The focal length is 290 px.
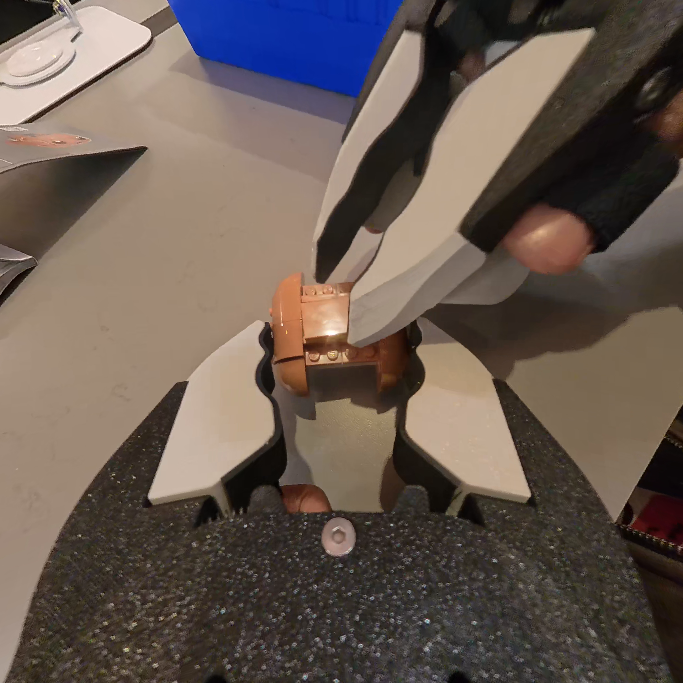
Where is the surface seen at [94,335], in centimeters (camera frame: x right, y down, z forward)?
(-16.3, -0.4, 18.9)

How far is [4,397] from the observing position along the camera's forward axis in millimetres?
178

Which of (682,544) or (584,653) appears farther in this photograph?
(682,544)

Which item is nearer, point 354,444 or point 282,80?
point 354,444

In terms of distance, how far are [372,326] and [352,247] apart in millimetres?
110

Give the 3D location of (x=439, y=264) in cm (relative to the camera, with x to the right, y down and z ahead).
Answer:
(2.6, -2.0, 7.6)

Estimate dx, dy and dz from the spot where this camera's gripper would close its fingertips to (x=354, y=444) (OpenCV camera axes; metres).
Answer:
(0.007, 0.062, 0.003)

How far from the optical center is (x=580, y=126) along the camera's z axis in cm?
5.3

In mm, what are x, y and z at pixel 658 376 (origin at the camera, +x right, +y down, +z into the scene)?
(158, 18, 143)

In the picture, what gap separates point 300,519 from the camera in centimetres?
5.3

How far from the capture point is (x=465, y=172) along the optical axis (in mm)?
71

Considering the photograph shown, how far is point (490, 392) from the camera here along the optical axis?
8.5cm

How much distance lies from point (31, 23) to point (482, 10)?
70.46 inches

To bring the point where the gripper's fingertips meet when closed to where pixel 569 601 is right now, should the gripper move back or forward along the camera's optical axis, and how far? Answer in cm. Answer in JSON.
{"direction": "back", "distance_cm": 10.2}

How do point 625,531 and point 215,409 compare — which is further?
point 625,531

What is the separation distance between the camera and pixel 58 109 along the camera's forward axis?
0.296 m

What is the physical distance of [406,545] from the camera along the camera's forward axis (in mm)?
49

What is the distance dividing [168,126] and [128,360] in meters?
0.228

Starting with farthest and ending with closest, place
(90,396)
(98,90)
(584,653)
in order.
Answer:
(98,90) > (90,396) > (584,653)

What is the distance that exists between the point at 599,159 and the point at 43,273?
0.318m

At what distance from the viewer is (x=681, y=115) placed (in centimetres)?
6.2

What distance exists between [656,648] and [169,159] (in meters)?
0.348

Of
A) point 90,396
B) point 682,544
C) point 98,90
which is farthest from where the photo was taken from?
point 98,90

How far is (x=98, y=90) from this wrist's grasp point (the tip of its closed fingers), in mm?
391

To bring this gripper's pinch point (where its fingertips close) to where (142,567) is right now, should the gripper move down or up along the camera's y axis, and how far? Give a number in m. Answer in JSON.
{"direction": "down", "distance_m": 0.046}

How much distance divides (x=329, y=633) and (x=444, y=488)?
0.036m

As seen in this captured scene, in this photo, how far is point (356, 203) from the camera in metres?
0.116
